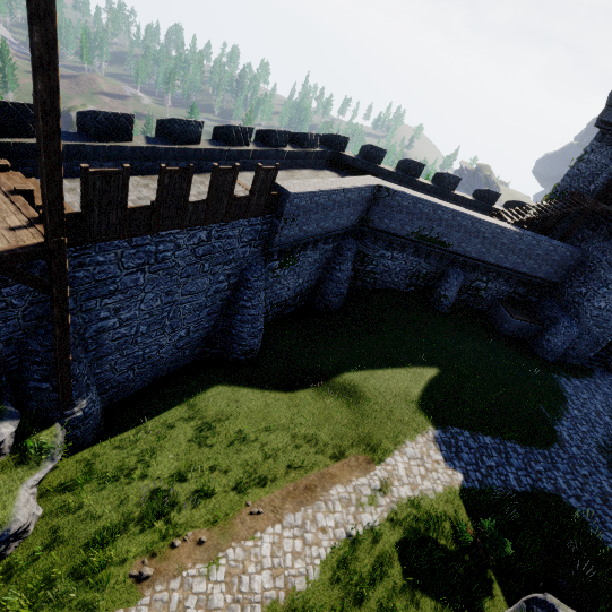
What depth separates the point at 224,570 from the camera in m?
9.79

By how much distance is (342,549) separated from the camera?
36.5 ft

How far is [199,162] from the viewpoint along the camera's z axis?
15.4 meters

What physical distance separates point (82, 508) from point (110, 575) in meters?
2.47

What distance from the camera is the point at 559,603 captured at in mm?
10537

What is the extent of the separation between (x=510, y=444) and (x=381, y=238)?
13.3 metres

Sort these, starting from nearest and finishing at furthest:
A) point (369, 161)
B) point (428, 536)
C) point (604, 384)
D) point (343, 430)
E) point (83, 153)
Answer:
point (83, 153)
point (428, 536)
point (343, 430)
point (369, 161)
point (604, 384)

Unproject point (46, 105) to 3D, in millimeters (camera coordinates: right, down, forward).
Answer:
(-4518, -3494, 6238)

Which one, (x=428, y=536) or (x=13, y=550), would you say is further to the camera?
(x=428, y=536)

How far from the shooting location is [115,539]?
393 inches

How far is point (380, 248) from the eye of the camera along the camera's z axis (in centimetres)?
2399

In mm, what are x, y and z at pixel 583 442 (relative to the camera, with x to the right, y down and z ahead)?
(14857, 7330, 19635)

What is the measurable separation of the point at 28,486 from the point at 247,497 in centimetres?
628

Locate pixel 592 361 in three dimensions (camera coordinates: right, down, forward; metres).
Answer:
(22.04, 4.25, 28.19)

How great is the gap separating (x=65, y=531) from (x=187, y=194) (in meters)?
10.2

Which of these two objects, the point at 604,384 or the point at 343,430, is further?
the point at 604,384

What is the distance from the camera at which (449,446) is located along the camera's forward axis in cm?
1614

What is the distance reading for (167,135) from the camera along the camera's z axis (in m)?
14.2

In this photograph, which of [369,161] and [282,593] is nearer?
[282,593]

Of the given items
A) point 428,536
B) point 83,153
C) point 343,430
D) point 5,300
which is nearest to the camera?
point 5,300

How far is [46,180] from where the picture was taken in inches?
274

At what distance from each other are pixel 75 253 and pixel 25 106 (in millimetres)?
4501

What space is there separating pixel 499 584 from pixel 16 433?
15.9 metres
